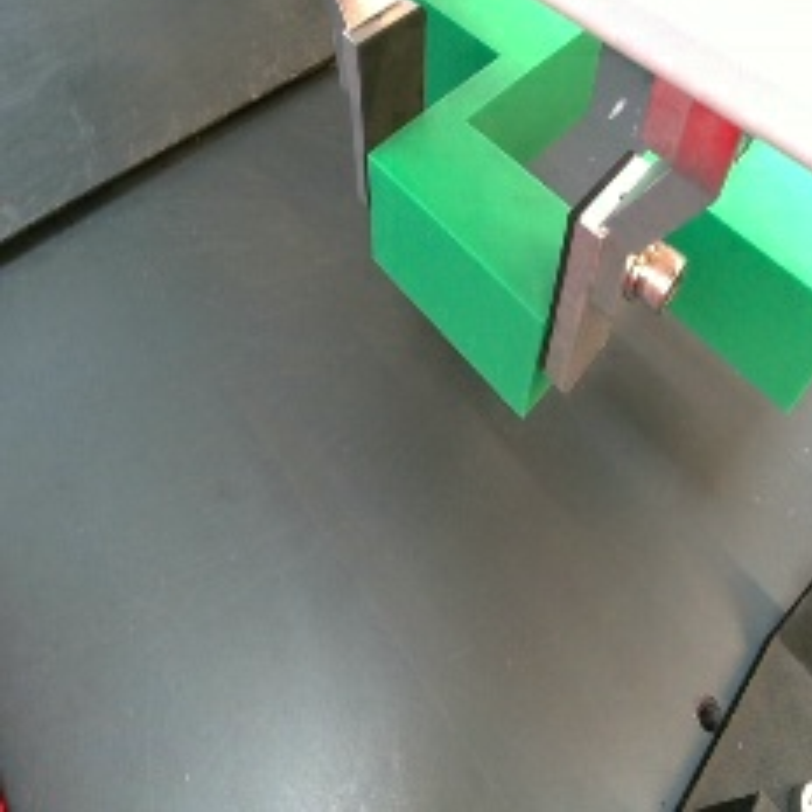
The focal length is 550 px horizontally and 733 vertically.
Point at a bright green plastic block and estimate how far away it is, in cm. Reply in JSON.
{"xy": [463, 225], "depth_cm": 14.6}
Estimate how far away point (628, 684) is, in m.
0.16
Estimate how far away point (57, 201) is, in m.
0.23
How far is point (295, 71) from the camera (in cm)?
28.0
